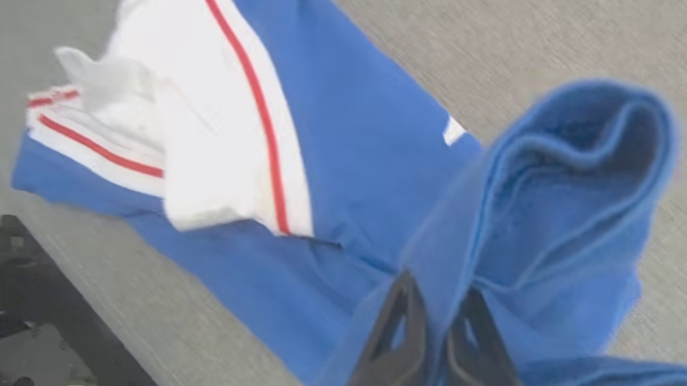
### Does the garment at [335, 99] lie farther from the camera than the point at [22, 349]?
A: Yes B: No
B: No

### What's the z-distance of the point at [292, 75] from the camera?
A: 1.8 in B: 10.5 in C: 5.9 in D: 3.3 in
B: 10.5 in

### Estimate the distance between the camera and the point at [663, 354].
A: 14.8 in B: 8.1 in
B: 8.1 in

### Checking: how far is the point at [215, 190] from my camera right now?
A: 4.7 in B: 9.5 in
B: 9.5 in

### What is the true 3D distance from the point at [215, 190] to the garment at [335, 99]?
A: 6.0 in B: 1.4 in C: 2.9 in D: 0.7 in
C: 2.9 in

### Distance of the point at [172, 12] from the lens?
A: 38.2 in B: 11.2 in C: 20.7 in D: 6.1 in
B: 11.2 in

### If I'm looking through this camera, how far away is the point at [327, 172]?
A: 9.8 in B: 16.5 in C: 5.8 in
A: 9.8 in

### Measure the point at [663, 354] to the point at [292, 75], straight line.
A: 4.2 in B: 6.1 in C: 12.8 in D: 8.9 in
D: 8.9 in

